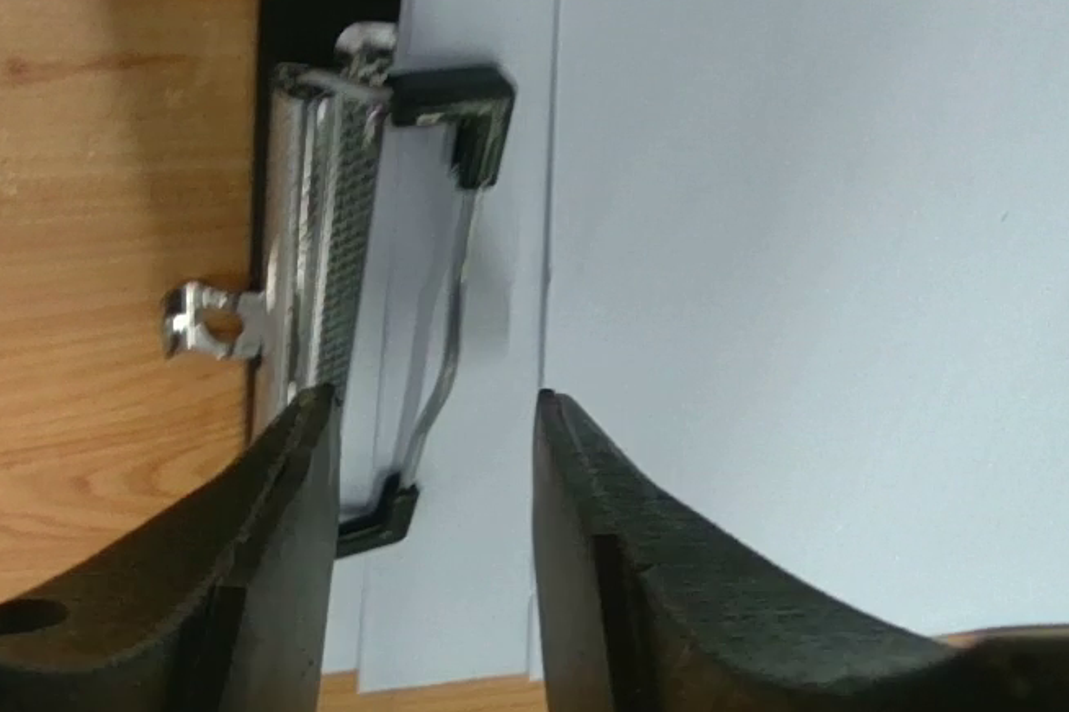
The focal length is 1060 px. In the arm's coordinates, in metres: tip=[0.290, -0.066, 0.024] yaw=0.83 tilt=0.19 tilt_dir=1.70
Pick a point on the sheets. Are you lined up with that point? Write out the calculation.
Sheets: at (976, 129)
Spot straight below the gripper: (420, 326)
Offset right in the picture ≈ 0.081 m
Offset up in the picture ≈ 0.029 m
Picture right, in the arm's axes = (cos(yaw), sin(yaw)) = (cos(0.83), sin(0.83)) = (0.675, 0.738)
Picture up, in the arm's axes = (-sin(yaw), cos(yaw)) = (-0.738, 0.675)
Move = offset right * picture right + offset up * picture up = 0.081 * (0.675, 0.738) + 0.029 * (-0.738, 0.675) = (0.033, 0.079) m
New position = tip + move = (0.290, -0.066) + (0.033, 0.079) = (0.323, 0.013) m
Length of the move = sqrt(0.033^2 + 0.079^2) = 0.086 m
Lined up (within 0.02 m)? 0.086 >= 0.02, so no
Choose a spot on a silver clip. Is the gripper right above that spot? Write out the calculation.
Silver clip: at (322, 265)
Spot straight below the gripper: (420, 326)
Offset right in the picture ≈ -0.014 m
Offset up in the picture ≈ 0.018 m
Picture right, in the arm's axes = (cos(yaw), sin(yaw)) = (cos(0.83), sin(0.83)) = (0.675, 0.738)
Picture up, in the arm's axes = (-sin(yaw), cos(yaw)) = (-0.738, 0.675)
Move = offset right * picture right + offset up * picture up = -0.014 * (0.675, 0.738) + 0.018 * (-0.738, 0.675) = (-0.023, 0.002) m
New position = tip + move = (0.290, -0.066) + (-0.023, 0.002) = (0.267, -0.064) m
Length of the move = sqrt((-0.023)^2 + 0.002^2) = 0.023 m
Lined up (within 0.02 m)? 0.023 >= 0.02, so no
